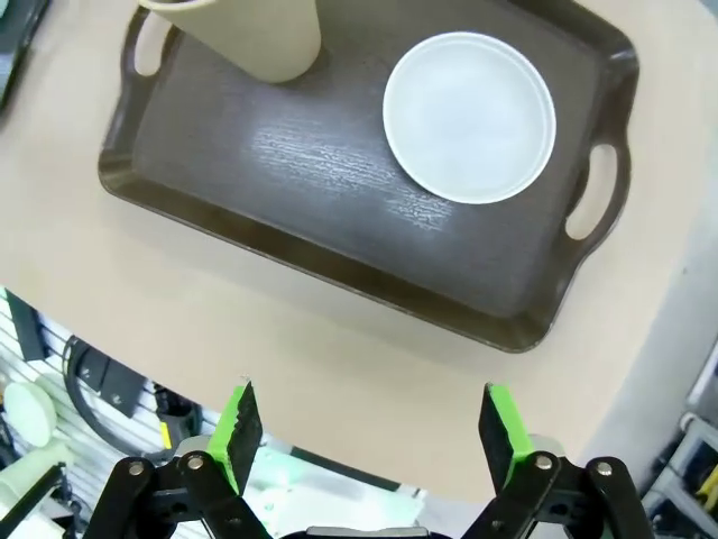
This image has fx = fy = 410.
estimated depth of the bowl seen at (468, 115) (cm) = 27.8
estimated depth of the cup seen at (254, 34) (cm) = 18.1
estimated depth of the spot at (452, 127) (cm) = 27.9
